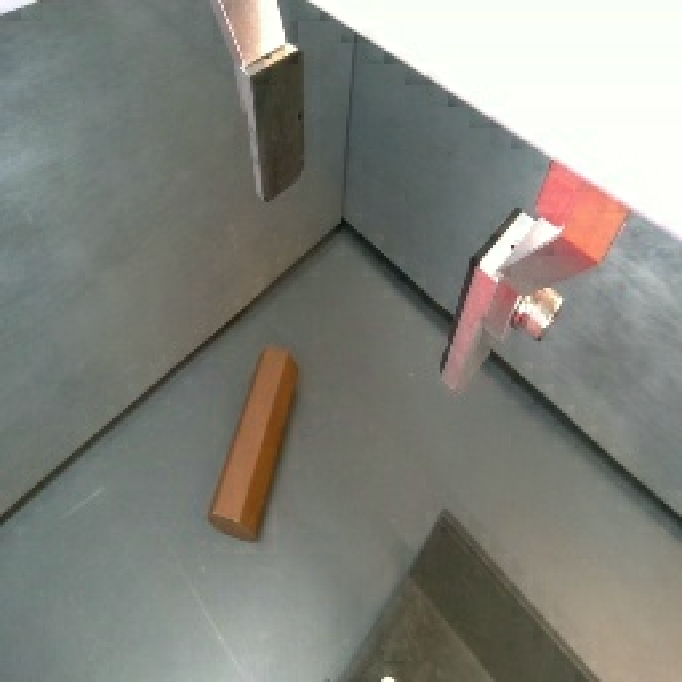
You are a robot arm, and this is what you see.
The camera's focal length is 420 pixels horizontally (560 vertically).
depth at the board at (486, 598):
9.2 in.
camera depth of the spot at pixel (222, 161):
13.5 in.
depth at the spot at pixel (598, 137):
2.5 in.
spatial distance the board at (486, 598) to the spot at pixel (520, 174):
9.2 in.
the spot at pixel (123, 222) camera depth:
12.1 in.
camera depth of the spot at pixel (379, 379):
13.1 in.
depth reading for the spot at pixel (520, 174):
12.8 in.
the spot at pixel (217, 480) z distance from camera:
11.6 in.
